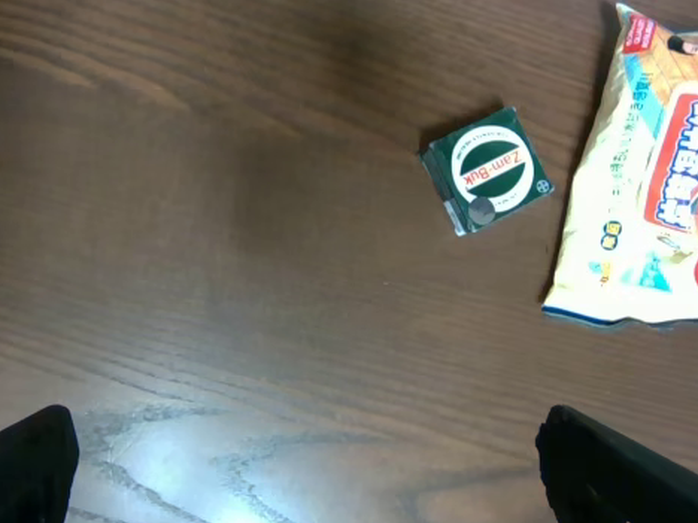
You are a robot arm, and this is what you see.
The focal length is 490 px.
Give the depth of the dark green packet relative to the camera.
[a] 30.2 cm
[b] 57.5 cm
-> [a]
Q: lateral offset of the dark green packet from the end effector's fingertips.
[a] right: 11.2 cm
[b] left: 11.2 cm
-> [a]
